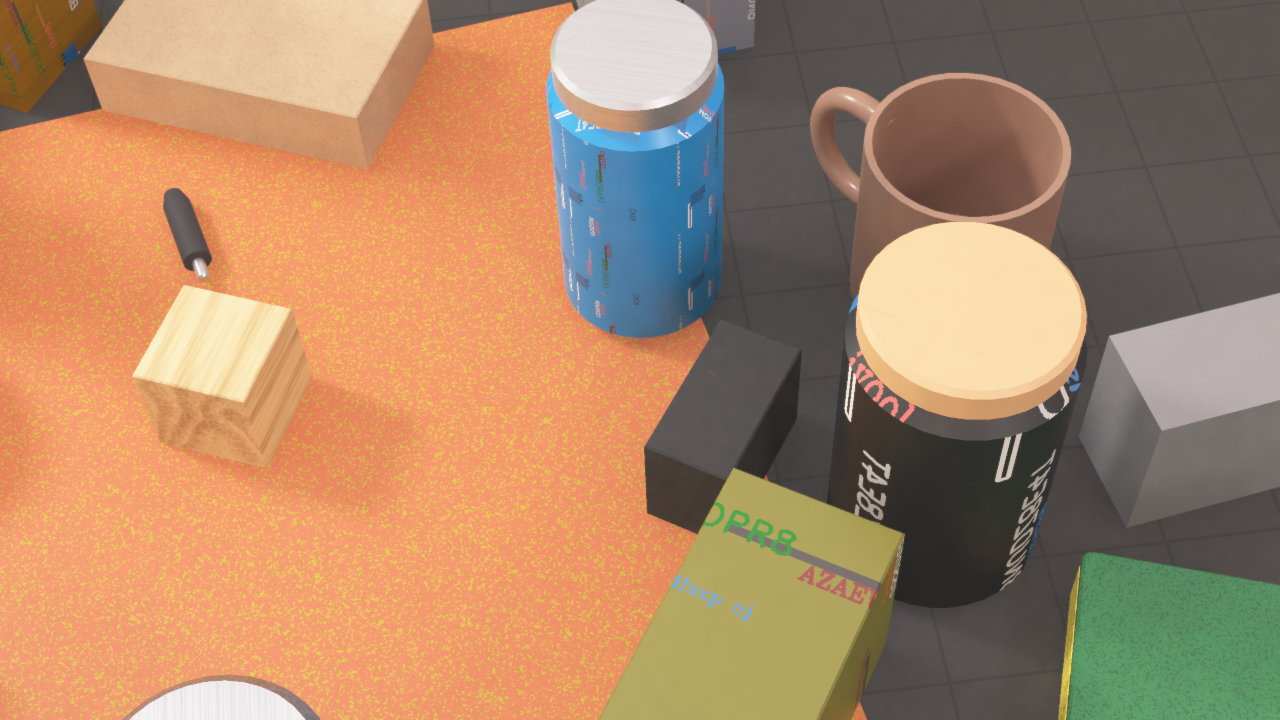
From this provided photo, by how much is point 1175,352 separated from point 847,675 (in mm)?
178

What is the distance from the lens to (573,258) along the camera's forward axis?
2.343 feet

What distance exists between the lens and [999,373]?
1.838ft

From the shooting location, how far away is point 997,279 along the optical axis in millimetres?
583

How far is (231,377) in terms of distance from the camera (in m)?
0.677

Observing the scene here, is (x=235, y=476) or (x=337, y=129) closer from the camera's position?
(x=235, y=476)

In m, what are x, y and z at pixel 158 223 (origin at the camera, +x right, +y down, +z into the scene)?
(-0.210, -0.060, 0.785)

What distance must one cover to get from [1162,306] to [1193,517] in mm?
102

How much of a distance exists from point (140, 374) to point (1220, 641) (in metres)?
0.404

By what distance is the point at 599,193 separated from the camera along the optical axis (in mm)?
667

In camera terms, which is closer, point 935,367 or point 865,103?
point 935,367

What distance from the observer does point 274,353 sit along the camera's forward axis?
0.689m

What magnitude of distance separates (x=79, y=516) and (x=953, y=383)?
0.347 meters

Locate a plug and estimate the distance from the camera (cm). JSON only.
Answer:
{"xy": [187, 233], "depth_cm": 76.5}

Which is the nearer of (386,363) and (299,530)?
(299,530)

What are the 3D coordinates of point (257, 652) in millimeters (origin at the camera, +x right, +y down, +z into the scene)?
(-140, 107, 659)

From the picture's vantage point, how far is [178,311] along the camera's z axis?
0.697 m

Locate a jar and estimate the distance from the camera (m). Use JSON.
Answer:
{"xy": [638, 163], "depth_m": 0.650}

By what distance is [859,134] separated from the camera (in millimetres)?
808
